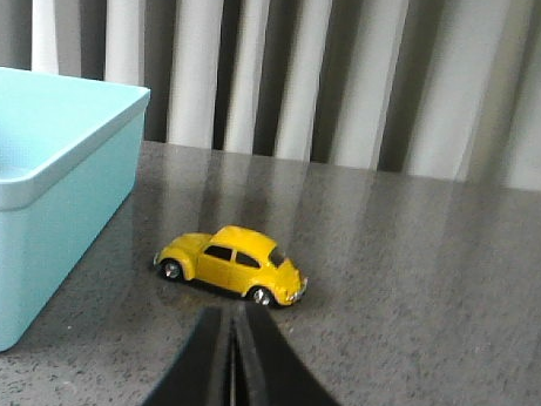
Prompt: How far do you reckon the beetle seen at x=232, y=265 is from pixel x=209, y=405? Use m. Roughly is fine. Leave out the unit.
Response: 0.33

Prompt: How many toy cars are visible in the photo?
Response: There is one toy car visible.

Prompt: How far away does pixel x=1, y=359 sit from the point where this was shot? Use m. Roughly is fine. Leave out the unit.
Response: 0.31

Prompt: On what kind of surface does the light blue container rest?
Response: The light blue container rests on a dark, speckled surface.

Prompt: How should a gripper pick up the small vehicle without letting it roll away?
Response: It should grasp the vehicle gently across both sides of its body and lift it straight up.

